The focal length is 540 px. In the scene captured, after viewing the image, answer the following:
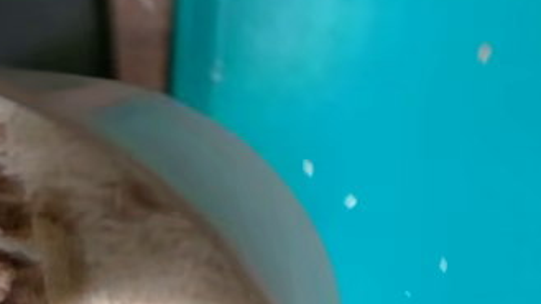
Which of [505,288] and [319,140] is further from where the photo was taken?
[505,288]

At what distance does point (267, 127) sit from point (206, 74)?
0.116ft

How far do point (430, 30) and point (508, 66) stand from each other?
1.86 inches

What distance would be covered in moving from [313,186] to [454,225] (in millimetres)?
81

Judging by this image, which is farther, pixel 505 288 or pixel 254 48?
pixel 505 288

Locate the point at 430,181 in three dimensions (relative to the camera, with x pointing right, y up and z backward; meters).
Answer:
(0.082, -0.015, -0.266)

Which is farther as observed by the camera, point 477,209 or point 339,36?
point 477,209

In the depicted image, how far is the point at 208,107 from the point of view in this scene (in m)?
0.247

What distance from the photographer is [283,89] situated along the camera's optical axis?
0.250 m

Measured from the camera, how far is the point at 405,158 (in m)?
0.262

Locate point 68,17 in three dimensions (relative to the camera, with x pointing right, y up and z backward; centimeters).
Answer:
(-8.1, 5.5, -23.6)

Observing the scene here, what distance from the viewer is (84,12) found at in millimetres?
236

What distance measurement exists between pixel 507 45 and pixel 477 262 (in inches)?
4.55

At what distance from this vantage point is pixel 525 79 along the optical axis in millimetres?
264

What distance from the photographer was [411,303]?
27.5 cm

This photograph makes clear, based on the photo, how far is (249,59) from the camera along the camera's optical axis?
246 millimetres

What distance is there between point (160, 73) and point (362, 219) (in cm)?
11.7

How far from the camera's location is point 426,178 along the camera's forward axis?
0.870 feet

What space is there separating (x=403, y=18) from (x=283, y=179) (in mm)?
95

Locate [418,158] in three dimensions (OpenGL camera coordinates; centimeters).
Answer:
(7.5, -0.3, -26.3)

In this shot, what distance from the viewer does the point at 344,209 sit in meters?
0.262
